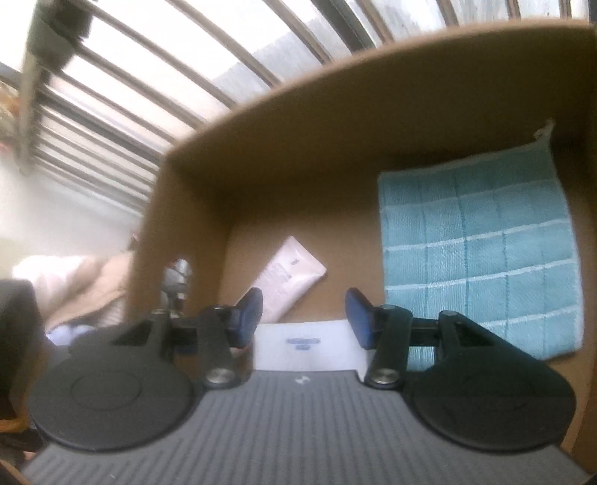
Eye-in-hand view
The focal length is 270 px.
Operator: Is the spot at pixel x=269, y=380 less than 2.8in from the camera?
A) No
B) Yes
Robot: B) Yes
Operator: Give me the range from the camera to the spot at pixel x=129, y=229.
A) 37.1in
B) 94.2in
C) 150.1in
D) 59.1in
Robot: D) 59.1in
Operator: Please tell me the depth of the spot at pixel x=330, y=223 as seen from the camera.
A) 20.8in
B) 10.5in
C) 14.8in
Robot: B) 10.5in
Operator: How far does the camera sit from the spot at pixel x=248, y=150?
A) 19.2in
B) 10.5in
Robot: B) 10.5in
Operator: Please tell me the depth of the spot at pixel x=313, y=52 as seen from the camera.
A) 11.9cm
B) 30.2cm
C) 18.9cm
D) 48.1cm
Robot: D) 48.1cm
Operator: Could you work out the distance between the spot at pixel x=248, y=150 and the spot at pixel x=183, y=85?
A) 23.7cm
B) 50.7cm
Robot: B) 50.7cm
